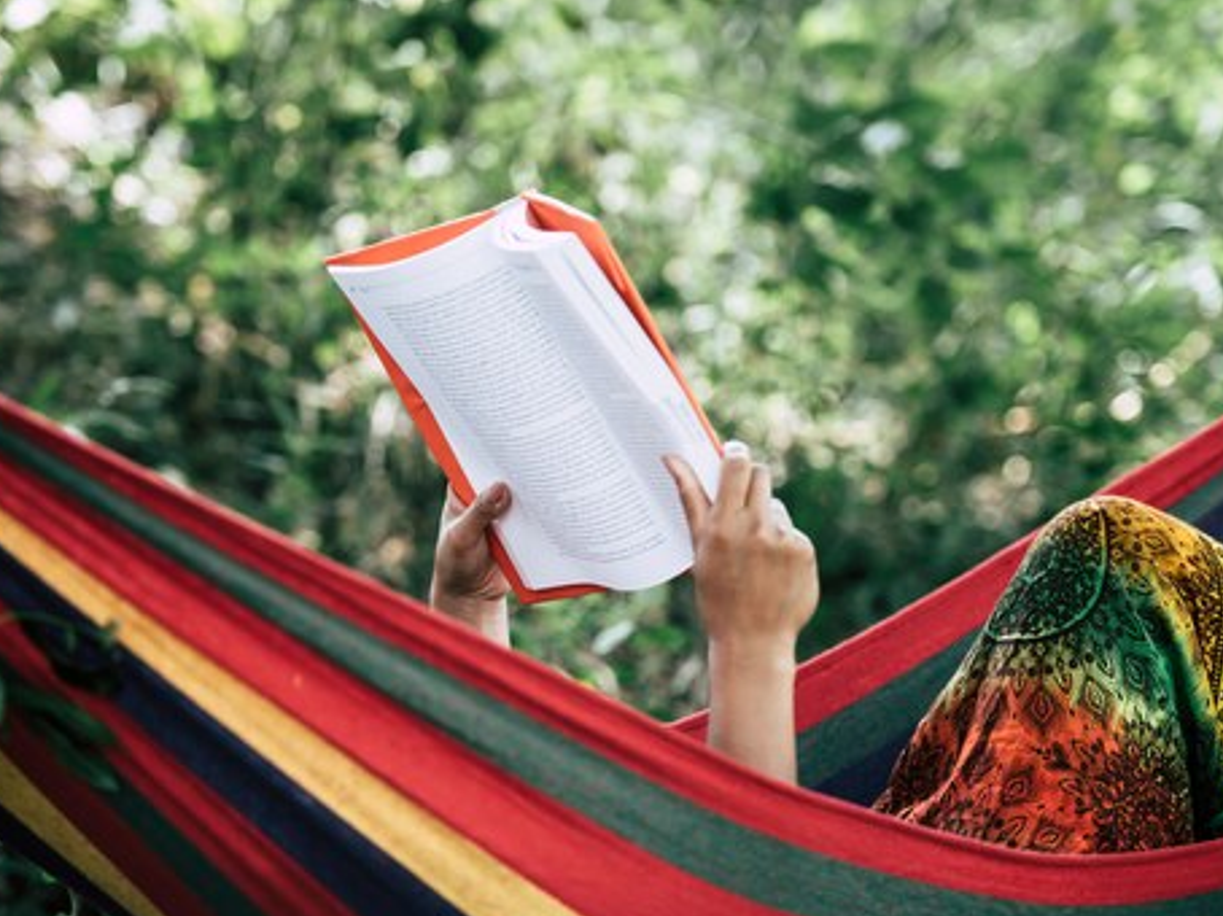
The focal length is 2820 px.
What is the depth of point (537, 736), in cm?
129.3
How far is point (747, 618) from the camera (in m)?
1.348
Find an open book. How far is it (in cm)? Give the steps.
Position in the image: (540, 389)
Edge pixels: (432, 227), (664, 577)
Size in the image = sqrt((664 - 432)**2 + (577 - 227)**2) = 420 px
Real size ~ 20.8 cm
Distance from the camera = focal length * real size / size in the image = 2820 * 20.8 / 420 = 139.7 cm
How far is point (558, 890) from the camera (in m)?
1.293
